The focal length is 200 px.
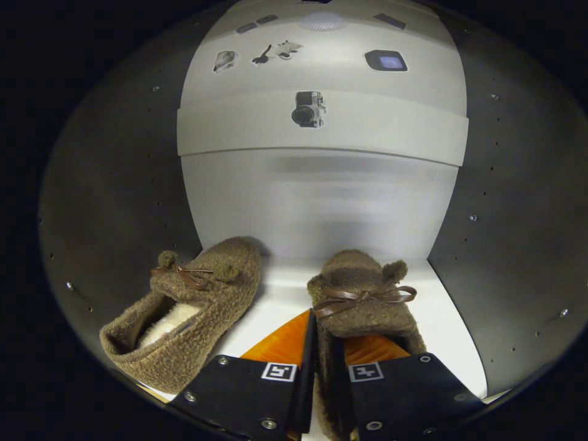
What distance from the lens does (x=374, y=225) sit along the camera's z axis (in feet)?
0.755

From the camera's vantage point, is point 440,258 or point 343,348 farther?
point 440,258

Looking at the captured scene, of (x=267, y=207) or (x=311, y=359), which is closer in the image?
(x=311, y=359)

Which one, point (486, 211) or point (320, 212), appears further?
point (320, 212)

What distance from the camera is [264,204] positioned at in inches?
9.33

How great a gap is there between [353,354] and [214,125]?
0.861 feet

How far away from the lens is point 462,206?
0.171m

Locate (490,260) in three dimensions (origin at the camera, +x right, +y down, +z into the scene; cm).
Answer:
(18.1, 4.1, 11.5)

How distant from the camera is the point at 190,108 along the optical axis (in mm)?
184

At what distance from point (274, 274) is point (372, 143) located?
21.1cm

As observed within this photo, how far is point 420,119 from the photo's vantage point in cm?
15.7

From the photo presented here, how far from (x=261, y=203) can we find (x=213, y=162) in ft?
0.273

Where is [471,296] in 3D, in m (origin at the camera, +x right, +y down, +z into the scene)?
(0.182, 0.091, 0.132)

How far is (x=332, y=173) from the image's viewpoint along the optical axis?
20.7 cm

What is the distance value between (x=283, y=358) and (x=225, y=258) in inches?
5.24

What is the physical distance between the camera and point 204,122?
0.193 meters

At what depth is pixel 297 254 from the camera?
0.879 ft

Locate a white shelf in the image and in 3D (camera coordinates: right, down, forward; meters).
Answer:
[448,331], at (0.155, 0.133, 0.130)
